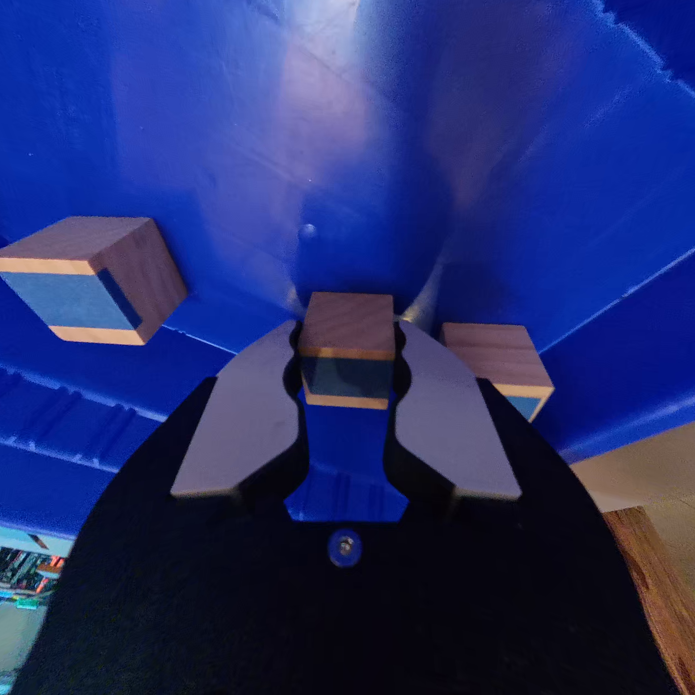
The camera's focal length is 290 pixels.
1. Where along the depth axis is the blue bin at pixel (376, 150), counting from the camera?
4 in
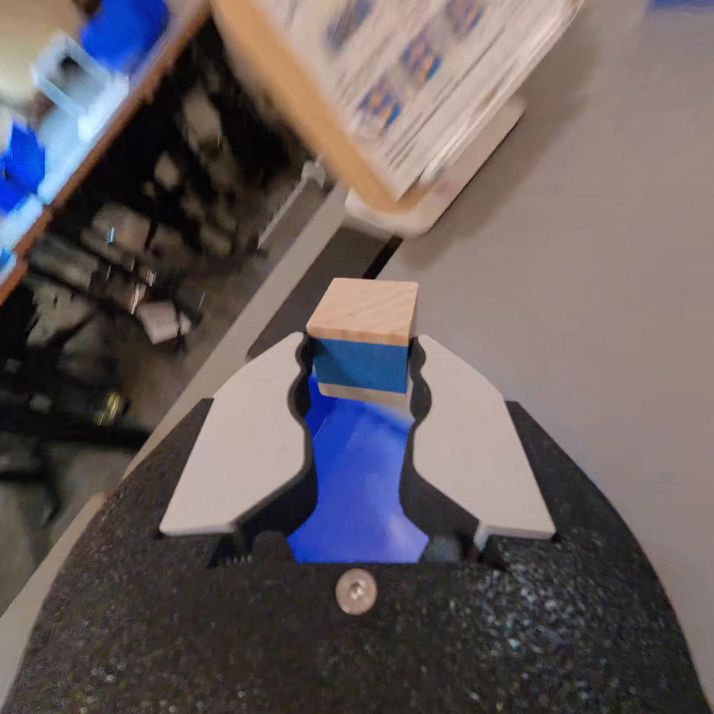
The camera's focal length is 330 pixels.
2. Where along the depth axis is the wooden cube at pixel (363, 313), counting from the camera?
5 in
